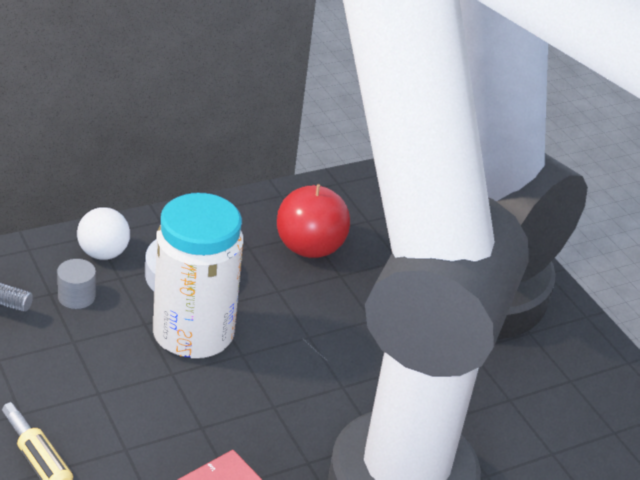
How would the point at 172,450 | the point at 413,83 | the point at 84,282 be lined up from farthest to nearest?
1. the point at 84,282
2. the point at 172,450
3. the point at 413,83

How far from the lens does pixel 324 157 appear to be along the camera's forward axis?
96.93 inches

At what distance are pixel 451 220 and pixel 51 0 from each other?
0.73 meters

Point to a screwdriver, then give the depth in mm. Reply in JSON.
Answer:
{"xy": [37, 448], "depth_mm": 874}

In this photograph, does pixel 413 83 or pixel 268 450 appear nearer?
pixel 413 83

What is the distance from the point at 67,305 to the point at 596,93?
1.96 meters

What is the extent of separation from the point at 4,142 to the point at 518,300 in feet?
2.13

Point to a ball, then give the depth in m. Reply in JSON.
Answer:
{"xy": [103, 233], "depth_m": 1.033}

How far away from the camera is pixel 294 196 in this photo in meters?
1.07

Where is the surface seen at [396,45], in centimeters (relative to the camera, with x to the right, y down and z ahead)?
(4.0, -10.1, 66.2)

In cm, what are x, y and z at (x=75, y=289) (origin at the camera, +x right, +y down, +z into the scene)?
(-19.2, 3.9, 99.9)

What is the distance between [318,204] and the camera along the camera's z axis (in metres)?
1.06

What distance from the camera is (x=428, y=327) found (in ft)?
2.45

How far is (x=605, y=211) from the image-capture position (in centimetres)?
242.8

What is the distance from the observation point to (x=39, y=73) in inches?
53.76

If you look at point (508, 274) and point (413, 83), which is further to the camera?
point (508, 274)

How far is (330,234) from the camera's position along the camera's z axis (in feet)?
3.48

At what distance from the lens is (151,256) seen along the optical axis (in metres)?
1.04

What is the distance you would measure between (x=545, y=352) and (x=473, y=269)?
32.3 centimetres
